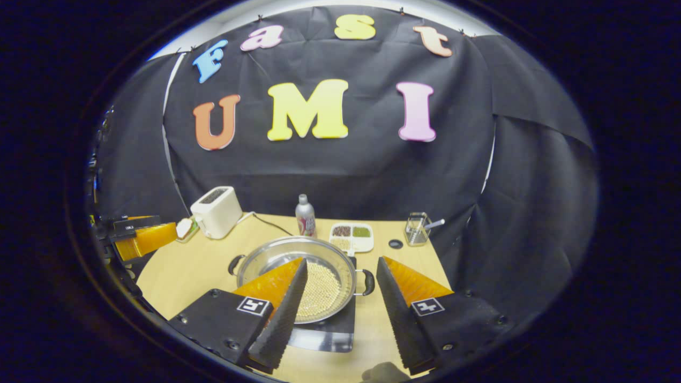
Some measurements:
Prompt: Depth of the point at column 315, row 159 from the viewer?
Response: Roughly 69.0 centimeters

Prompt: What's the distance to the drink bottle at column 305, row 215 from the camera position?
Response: Roughly 54.2 centimeters

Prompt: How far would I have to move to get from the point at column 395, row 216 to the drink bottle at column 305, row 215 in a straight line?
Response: Roughly 44.5 centimeters

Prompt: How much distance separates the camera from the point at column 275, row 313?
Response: Roughly 6.3 centimeters

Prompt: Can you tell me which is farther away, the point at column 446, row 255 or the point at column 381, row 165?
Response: The point at column 446, row 255

